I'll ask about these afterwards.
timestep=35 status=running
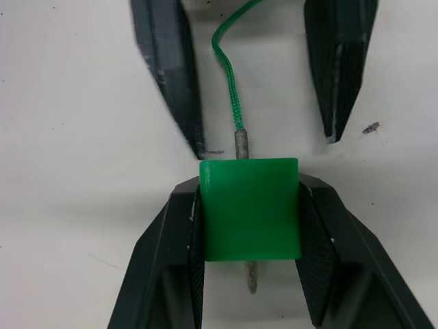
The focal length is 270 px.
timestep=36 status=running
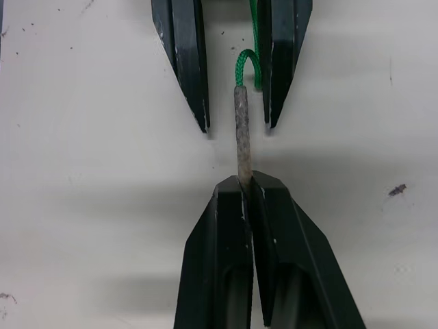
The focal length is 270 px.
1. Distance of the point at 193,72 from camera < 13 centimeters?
yes
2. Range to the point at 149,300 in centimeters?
10 centimeters
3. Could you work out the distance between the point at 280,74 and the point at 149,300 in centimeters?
10 centimeters
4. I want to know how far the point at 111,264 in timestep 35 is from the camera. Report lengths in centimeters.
10 centimeters
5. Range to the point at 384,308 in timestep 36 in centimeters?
10 centimeters
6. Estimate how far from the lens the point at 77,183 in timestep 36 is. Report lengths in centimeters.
11 centimeters
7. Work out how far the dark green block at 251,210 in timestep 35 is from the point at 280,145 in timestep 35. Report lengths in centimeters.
4 centimeters
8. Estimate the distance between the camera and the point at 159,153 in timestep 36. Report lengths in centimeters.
11 centimeters
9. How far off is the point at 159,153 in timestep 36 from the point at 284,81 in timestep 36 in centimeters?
5 centimeters
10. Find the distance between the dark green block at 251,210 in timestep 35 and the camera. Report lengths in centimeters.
8 centimeters
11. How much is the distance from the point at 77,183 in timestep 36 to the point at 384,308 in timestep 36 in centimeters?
13 centimeters
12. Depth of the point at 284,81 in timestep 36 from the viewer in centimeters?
9 centimeters
